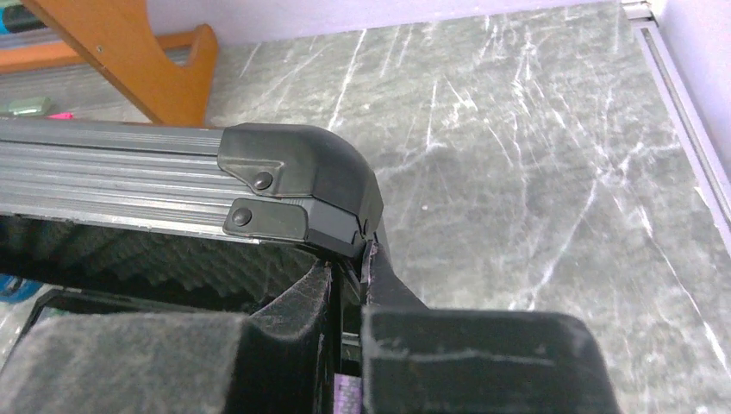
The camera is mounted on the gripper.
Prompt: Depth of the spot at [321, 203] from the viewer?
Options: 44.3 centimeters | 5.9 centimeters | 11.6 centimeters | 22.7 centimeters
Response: 11.6 centimeters

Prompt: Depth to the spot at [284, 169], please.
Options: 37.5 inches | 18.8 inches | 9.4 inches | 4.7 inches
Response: 4.7 inches

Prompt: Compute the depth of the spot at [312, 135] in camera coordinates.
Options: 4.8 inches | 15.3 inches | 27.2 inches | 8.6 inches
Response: 4.8 inches

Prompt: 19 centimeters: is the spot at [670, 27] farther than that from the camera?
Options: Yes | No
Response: Yes

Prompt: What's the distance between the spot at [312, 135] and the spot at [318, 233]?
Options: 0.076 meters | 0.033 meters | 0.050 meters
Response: 0.033 meters

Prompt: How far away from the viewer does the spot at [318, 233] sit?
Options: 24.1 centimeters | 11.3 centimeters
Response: 11.3 centimeters

